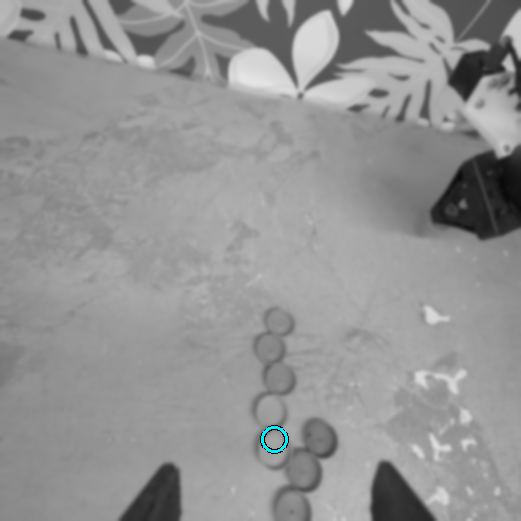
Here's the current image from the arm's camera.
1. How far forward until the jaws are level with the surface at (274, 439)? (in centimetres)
13.6
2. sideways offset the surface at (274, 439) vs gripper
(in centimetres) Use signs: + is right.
-0.5
